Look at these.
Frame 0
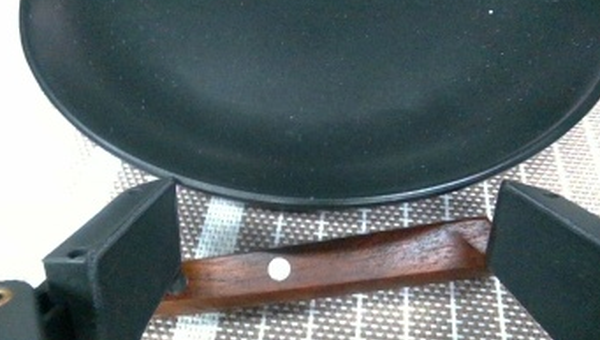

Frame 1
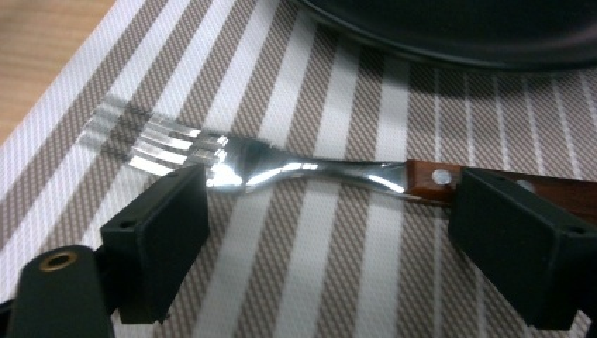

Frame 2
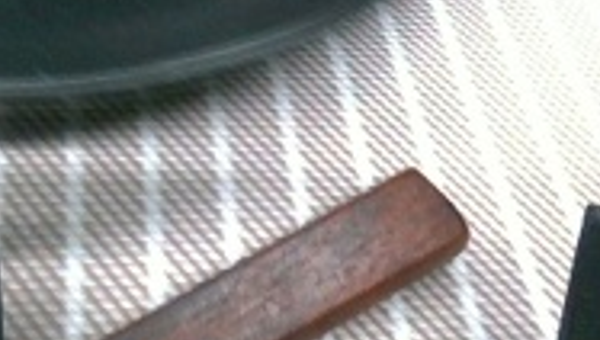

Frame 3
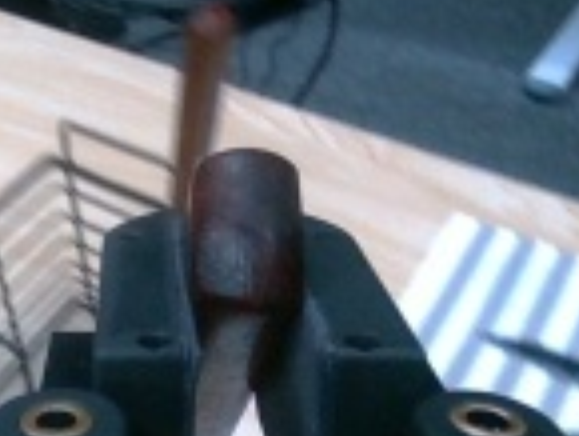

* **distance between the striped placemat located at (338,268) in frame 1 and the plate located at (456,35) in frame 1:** 109 millimetres.
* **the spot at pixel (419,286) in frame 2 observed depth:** 117 millimetres.
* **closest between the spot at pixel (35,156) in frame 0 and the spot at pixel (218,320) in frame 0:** The spot at pixel (218,320) in frame 0.
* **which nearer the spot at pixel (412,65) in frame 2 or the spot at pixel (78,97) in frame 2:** The spot at pixel (78,97) in frame 2.
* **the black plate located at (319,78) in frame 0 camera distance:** 137 millimetres.
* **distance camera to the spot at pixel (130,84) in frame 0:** 127 millimetres.
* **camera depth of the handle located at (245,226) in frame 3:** 89 millimetres.
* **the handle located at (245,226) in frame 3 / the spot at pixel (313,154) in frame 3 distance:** 492 millimetres.
